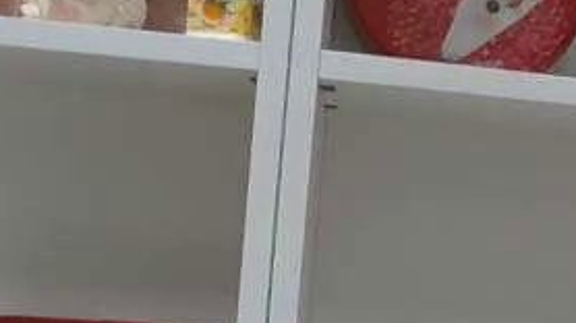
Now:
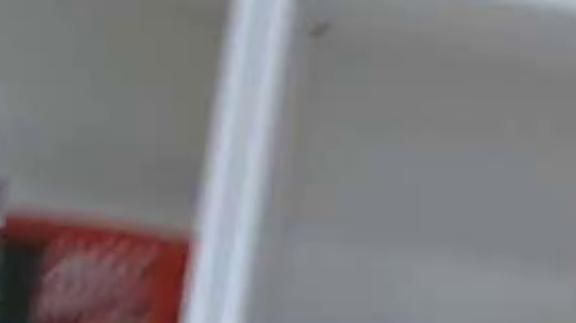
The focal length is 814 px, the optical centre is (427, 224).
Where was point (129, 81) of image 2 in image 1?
[126, 169]
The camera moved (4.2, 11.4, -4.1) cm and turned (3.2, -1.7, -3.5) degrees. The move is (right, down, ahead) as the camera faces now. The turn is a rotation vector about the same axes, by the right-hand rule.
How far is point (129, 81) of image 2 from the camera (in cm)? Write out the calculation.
Match in image 1: (126, 169)
Lens distortion: small
With the camera's turn undone = (126, 169) rotated by (-3.2, 1.7, 3.5) degrees = (156, 198)
Parallax in y = 198 − 81 = 117 px
Pixels from centre = 198 − 224 = -26 px
Depth = (focal length × move down − pixels from centre × move ahead) / parallax = (814 × 11.4 − (-26) × (-4.1)) / 117 = (9279.6 − 106.6) / 117 = 9173 / 117 = 78.4 cm
